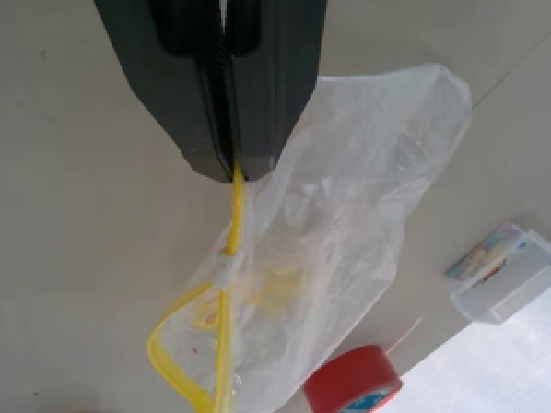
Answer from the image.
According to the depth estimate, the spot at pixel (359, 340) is 0.412 m from the camera.
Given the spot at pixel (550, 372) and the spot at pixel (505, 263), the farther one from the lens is the spot at pixel (550, 372).
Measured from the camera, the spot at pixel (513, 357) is 0.665 m away.
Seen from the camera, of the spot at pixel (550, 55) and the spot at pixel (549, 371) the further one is the spot at pixel (549, 371).
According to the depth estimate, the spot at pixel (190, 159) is 0.081 m from the camera.
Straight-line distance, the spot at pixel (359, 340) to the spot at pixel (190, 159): 0.383 m.
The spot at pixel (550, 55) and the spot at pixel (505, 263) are 0.263 m apart.
